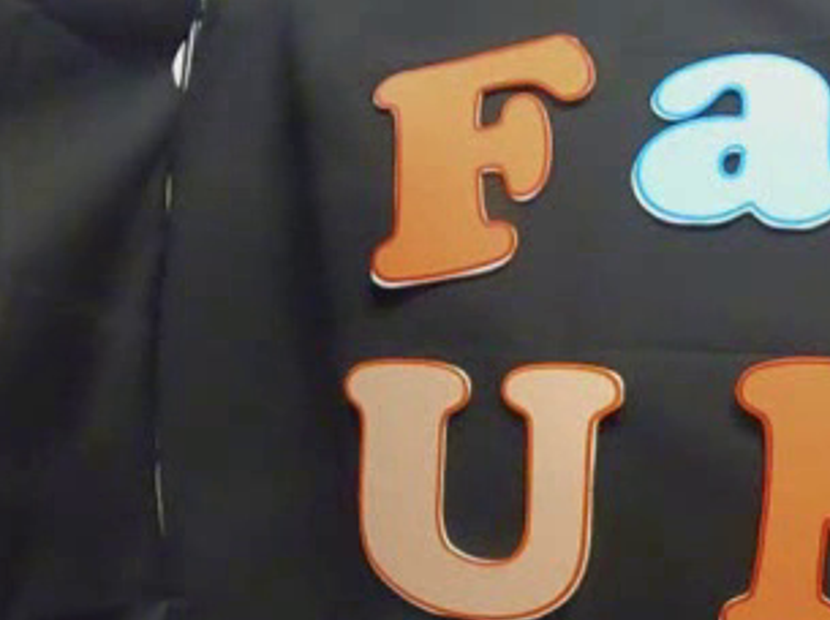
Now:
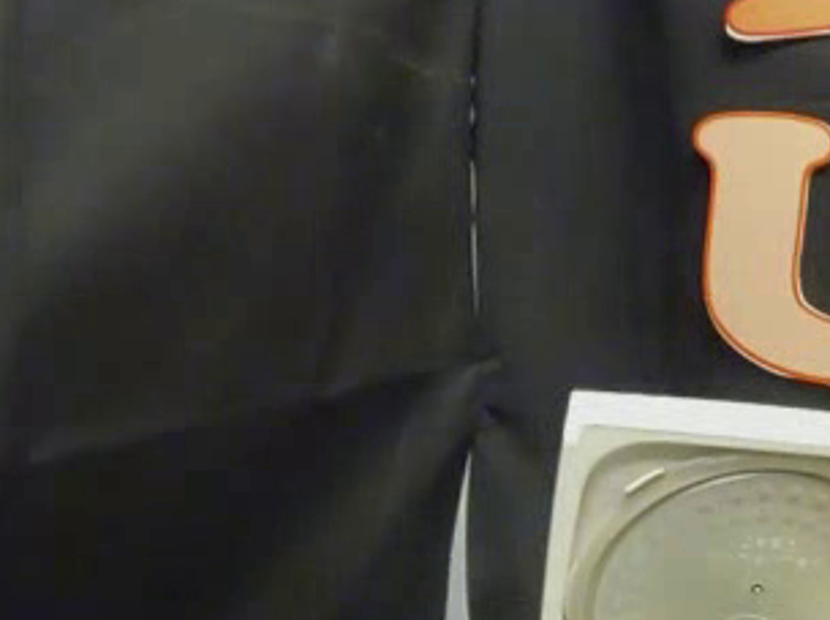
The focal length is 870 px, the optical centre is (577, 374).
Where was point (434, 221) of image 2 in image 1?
[112, 462]
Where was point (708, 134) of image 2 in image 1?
[357, 382]
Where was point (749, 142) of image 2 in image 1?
[392, 390]
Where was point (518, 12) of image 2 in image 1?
[198, 252]
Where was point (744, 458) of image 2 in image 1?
out of view
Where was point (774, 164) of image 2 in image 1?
[414, 411]
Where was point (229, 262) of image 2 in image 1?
out of view
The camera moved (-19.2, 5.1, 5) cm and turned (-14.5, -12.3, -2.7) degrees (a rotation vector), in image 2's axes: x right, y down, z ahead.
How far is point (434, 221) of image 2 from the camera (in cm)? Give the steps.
Same point in image 1: (112, 462)
Lens distortion: too large to triangulate
Estimated depth ≈ 105.7 cm
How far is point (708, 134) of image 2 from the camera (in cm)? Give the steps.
Same point in image 1: (357, 382)
Lens distortion: too large to triangulate
Estimated depth ≈ 96.4 cm
